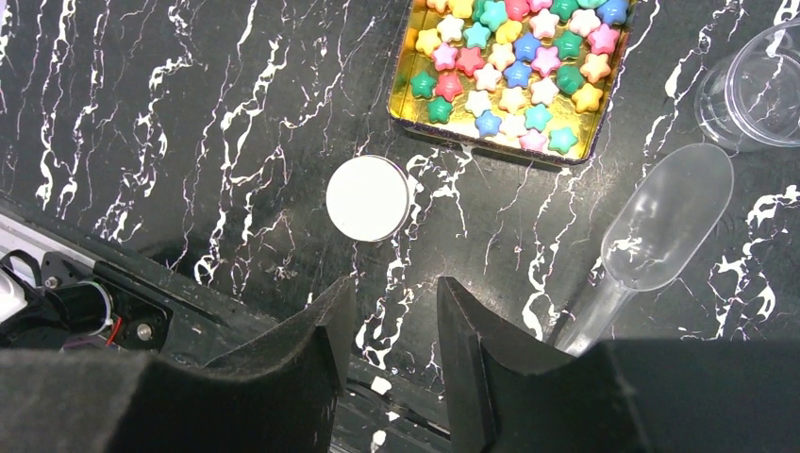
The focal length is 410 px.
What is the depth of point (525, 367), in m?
0.07
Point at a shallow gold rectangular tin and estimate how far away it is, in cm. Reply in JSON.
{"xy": [407, 108], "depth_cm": 38.3}
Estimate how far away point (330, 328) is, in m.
0.10
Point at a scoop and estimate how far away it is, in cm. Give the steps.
Pixel: (657, 233)
Endpoints: (609, 226), (677, 276)
Size in the image = sqrt((677 - 609)^2 + (276 - 226)^2) = 84 px
Physical size: about 6.9 cm
Depth = focal length * physical size / size in the image = 410 * 6.9 / 84 = 33.7 cm
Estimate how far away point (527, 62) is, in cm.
35.4
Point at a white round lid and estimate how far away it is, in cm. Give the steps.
Pixel: (368, 200)
Endpoints: (368, 156), (368, 241)
Size in the image = 241 - 156 = 85 px
Physical size: about 8.2 cm
Depth = focal length * physical size / size in the image = 410 * 8.2 / 85 = 39.6 cm
